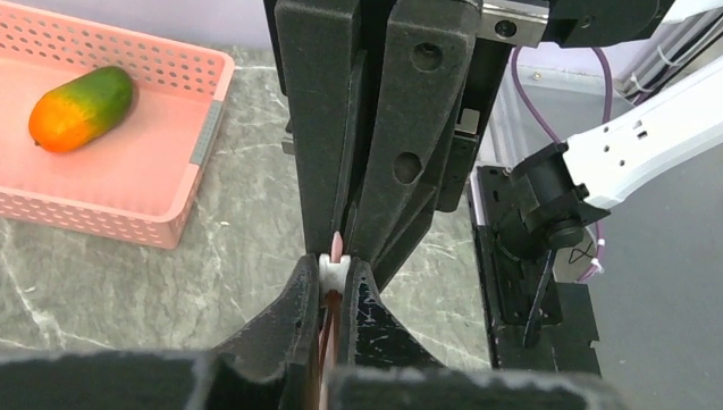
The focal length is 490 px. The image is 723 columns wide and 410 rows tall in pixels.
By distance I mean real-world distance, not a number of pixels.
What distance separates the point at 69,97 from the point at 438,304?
1.429 feet

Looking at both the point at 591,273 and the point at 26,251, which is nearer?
the point at 26,251

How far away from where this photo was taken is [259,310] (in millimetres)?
483

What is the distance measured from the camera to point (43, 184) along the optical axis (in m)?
0.499

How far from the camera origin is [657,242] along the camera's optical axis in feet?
2.029

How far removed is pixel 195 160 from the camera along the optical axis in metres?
0.454

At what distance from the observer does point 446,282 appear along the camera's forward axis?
0.537 m

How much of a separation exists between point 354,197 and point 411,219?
32 mm

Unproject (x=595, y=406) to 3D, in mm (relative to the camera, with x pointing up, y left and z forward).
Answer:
(-13, -15, 32)

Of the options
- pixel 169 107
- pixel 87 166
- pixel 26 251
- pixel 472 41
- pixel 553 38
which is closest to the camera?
pixel 472 41

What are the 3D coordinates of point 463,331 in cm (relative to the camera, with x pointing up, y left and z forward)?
(-13.3, -10.7, 51.4)

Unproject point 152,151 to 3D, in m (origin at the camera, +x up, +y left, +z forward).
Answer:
(0.059, 0.231, 0.540)

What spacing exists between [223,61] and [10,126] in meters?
0.240

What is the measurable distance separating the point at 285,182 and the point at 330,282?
0.446 metres

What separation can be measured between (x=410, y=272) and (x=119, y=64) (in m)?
0.400

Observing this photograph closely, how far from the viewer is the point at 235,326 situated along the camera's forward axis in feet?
1.546

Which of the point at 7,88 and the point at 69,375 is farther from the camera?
the point at 7,88

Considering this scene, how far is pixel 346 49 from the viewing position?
0.414ft

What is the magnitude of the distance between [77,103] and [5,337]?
0.231 metres

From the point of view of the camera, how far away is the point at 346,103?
0.446 feet

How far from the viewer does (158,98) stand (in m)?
0.575

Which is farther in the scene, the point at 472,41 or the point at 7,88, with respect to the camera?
the point at 7,88

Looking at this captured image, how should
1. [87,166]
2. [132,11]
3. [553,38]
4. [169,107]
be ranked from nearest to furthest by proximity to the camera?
[553,38]
[87,166]
[169,107]
[132,11]
